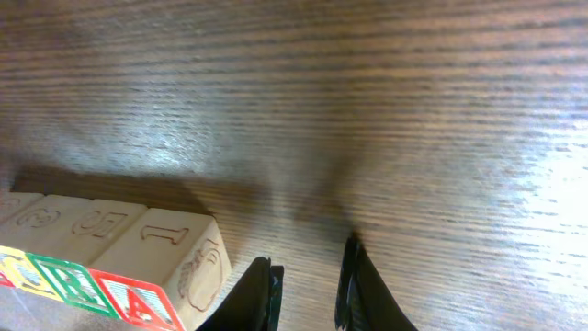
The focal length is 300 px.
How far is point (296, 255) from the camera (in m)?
0.106
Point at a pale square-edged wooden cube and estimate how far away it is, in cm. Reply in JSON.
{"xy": [15, 201], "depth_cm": 13.2}
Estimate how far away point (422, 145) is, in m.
0.071
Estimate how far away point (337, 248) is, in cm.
9.8
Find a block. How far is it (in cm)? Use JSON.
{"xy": [160, 272], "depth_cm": 9.0}
